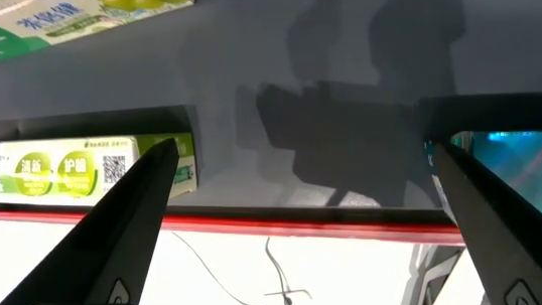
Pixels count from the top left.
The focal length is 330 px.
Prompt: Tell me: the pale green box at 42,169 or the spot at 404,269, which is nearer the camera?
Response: pale green box at 42,169

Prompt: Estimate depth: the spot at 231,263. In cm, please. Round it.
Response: 119

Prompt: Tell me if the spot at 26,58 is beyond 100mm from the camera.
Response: Yes.

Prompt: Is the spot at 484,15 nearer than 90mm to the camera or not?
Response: No.

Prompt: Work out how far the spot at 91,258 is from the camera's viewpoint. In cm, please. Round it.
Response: 8

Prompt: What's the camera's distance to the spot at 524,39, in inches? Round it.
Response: 6

